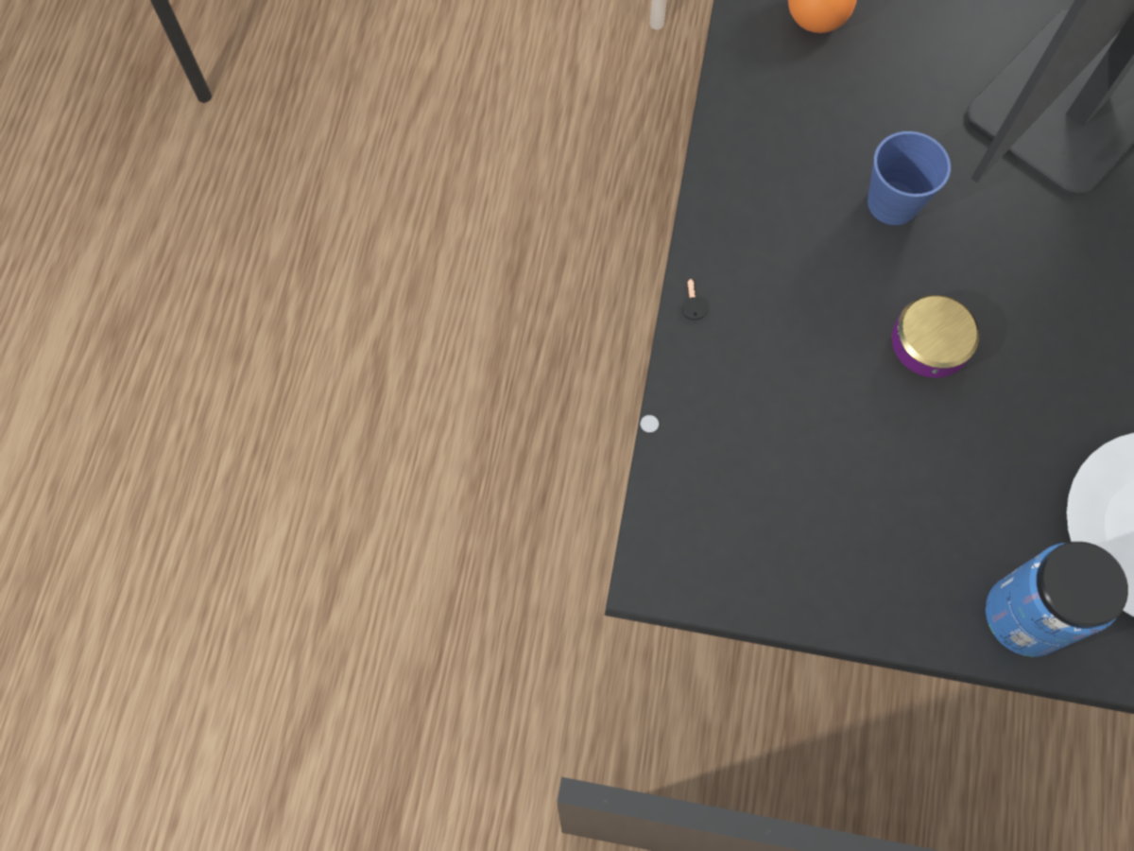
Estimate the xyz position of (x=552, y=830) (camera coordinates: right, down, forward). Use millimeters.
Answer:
(-22, 605, 1745)

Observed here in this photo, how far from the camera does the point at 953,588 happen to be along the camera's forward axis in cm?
116.4

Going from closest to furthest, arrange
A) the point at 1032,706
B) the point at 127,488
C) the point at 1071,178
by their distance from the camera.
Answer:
the point at 1071,178 → the point at 1032,706 → the point at 127,488

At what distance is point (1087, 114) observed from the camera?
132.9 centimetres

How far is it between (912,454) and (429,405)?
977 mm

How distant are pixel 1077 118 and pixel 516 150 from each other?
108.1cm

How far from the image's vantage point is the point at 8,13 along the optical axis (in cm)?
228.0

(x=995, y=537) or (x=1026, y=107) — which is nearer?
(x=1026, y=107)

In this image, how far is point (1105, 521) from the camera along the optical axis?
3.886ft

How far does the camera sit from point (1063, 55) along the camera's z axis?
102.6 centimetres

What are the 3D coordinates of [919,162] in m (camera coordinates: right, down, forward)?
(0.389, -0.290, 1.288)

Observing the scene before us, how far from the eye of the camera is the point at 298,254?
6.859ft

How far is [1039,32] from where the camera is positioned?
1.393 m

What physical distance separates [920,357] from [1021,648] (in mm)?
307

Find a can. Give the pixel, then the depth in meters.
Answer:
[935, 336], 1.224 meters

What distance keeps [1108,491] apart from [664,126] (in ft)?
4.043

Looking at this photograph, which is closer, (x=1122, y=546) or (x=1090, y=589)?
(x=1090, y=589)

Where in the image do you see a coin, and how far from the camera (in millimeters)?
(649, 424), 1224 millimeters

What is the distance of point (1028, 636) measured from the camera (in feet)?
3.556
